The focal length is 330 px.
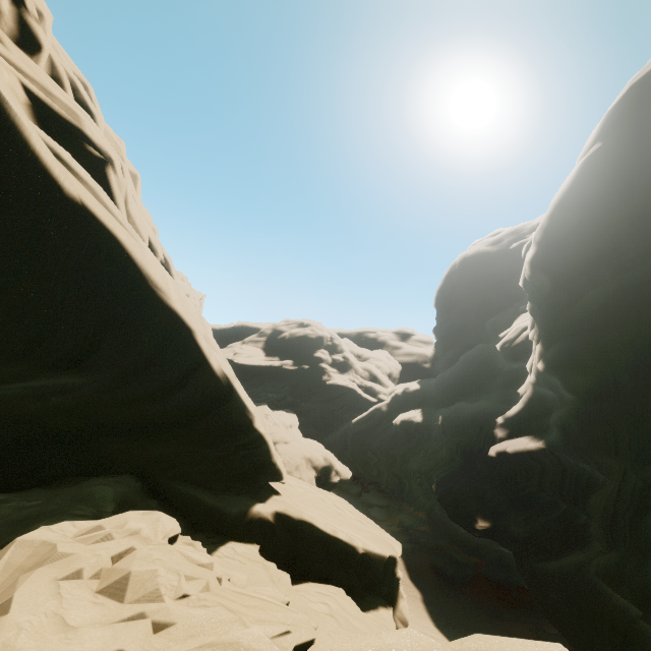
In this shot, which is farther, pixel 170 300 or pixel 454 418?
pixel 454 418

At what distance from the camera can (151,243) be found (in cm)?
1135

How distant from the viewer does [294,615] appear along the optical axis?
11.4ft

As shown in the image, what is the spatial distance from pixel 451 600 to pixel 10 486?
31835 mm

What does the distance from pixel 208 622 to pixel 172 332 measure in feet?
18.2

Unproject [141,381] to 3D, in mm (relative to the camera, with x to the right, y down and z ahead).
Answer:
(-4268, 1312, 7566)

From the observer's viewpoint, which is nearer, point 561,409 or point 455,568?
point 561,409

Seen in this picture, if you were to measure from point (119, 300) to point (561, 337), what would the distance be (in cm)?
2564

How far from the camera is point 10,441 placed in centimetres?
820

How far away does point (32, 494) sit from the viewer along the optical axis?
748 cm

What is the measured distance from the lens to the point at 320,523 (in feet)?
33.6

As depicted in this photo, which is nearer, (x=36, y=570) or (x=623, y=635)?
(x=36, y=570)

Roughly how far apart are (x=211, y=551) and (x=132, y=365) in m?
4.81

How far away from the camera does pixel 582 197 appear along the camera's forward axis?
69.5 ft

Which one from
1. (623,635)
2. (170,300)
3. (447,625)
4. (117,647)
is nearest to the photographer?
(117,647)

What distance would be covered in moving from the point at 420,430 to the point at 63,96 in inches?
1842

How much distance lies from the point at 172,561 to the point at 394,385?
73.1 meters

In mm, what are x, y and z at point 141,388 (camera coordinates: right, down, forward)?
(-4321, 1472, 7660)

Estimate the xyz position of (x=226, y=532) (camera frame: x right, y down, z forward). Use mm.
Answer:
(-2728, 5694, 8953)

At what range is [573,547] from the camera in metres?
20.9

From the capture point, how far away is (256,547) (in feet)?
28.5

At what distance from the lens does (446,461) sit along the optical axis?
122 feet

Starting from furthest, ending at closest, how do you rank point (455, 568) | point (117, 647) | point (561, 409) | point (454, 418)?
point (454, 418)
point (455, 568)
point (561, 409)
point (117, 647)
